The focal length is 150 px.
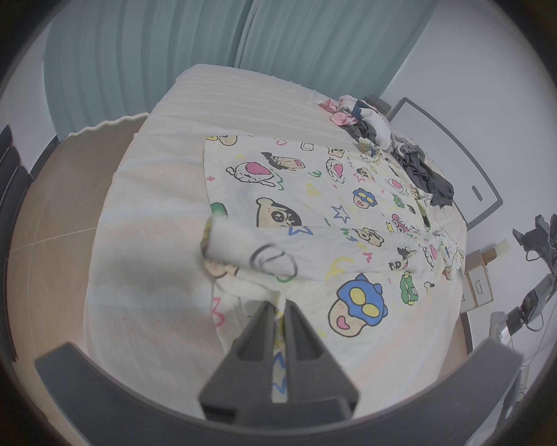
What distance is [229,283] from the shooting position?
0.090 m

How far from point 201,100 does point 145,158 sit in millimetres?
238

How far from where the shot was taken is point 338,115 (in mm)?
467

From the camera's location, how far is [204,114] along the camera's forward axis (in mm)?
228

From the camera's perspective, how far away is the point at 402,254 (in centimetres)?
13.2

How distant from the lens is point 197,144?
175 millimetres

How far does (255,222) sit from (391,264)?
12.9 cm

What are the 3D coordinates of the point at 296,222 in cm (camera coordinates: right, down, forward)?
(1.5, -0.1, 12.5)

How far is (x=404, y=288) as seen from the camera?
13.9 cm

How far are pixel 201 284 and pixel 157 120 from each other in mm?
293

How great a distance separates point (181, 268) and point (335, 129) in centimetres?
51.3

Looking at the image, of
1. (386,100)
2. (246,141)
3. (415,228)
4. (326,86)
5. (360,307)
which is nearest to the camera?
(360,307)

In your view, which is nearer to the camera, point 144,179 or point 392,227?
point 144,179

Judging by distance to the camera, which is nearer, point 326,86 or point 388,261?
point 388,261

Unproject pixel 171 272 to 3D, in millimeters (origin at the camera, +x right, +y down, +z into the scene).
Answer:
(-78, 36, 93)

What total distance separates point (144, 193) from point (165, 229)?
0.173ft

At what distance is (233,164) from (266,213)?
0.087 m

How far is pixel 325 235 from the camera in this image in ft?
0.363

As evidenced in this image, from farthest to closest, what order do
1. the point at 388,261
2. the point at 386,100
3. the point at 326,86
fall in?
the point at 386,100 > the point at 326,86 > the point at 388,261

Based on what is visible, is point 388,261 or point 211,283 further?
point 388,261

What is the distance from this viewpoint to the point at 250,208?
0.120 meters

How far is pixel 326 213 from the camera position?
157 millimetres

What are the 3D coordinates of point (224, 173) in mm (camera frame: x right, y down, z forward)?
(-58, -53, 153)
